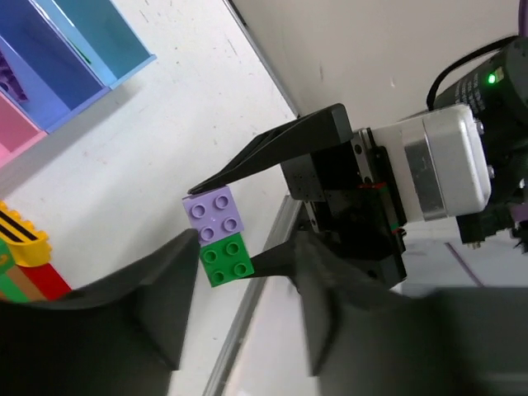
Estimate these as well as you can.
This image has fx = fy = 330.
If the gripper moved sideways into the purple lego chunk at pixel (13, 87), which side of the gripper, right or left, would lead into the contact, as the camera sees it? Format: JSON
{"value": "left"}

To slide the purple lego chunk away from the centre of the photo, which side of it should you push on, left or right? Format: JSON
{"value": "right"}

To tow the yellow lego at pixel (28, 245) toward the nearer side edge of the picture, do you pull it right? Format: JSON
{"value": "no"}

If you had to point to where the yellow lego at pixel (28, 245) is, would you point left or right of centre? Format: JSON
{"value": "left"}

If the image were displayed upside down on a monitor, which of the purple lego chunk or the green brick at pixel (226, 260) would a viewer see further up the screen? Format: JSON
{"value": "the green brick"}

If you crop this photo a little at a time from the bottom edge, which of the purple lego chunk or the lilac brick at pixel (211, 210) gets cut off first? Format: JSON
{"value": "the lilac brick"}

